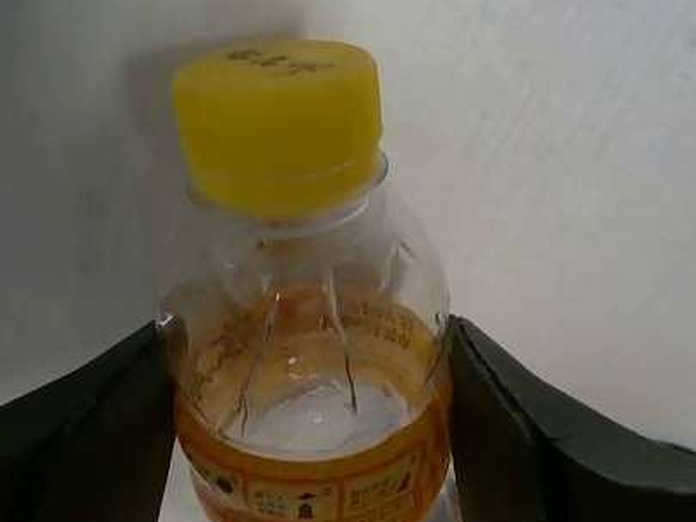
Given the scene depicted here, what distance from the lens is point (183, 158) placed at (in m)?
0.13

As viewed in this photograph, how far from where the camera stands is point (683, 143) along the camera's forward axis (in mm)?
170

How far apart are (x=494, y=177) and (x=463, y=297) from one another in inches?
1.39

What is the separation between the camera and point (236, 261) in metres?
0.11

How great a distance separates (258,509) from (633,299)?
135mm

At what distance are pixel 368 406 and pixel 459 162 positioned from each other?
0.07 metres

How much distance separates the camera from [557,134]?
6.16 inches

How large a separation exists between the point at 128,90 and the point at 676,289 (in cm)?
16.6

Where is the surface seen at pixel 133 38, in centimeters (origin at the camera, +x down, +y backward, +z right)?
(-3.9, -11.7, -3.8)

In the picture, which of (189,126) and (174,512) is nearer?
(189,126)

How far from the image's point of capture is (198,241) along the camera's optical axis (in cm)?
14.3

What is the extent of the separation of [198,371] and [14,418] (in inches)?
1.28

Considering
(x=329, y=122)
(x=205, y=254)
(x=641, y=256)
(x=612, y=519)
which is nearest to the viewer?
(x=612, y=519)

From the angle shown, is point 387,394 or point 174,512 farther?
point 174,512

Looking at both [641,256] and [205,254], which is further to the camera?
[641,256]

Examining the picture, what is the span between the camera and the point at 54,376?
15.2 centimetres

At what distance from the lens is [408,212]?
15.6 centimetres

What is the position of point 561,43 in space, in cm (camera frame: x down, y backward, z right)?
(-4.6, -14.3, 4.6)

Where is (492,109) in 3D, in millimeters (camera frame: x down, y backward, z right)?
(-33, -147, 32)

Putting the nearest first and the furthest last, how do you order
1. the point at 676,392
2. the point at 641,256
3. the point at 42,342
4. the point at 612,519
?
the point at 612,519 → the point at 42,342 → the point at 641,256 → the point at 676,392

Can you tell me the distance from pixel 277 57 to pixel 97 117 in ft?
0.13

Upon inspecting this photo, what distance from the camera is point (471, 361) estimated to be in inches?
4.69

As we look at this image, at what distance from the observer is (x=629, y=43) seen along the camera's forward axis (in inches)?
5.85
